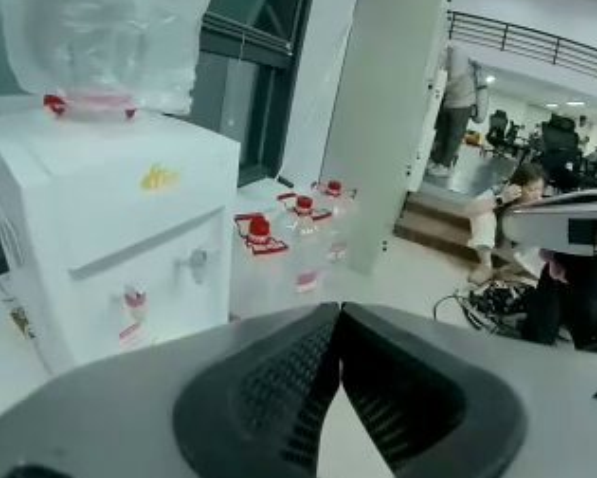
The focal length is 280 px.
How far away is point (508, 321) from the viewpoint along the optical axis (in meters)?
1.259

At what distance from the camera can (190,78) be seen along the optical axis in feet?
1.045

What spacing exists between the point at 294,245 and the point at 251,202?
0.397m

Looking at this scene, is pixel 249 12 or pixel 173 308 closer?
pixel 173 308

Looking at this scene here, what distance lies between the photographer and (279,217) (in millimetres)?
1139

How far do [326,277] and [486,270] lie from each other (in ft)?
3.488

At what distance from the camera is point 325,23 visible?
1.176 m

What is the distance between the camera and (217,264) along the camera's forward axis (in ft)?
1.702

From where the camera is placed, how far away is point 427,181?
265.6cm

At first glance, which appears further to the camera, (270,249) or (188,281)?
(270,249)

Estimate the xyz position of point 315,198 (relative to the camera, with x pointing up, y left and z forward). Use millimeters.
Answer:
(181, -75, 1291)

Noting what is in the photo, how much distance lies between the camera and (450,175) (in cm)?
290.5

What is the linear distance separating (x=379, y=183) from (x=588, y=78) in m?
7.991

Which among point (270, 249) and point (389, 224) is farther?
point (389, 224)

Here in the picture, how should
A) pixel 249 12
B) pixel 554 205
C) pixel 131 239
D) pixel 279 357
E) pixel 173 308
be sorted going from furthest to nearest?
pixel 249 12 → pixel 173 308 → pixel 131 239 → pixel 554 205 → pixel 279 357

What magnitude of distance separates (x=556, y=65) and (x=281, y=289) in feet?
27.915

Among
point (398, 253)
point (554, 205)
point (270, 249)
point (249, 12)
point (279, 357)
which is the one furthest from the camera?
point (398, 253)

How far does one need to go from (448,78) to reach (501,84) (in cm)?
539.5

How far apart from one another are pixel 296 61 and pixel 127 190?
1.362 metres

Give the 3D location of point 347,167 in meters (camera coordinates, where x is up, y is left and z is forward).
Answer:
(0.359, -0.251, 1.424)

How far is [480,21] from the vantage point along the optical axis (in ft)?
16.298

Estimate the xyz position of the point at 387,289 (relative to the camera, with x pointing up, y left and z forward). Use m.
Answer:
(-0.287, -0.477, 1.559)

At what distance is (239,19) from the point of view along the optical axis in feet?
3.712
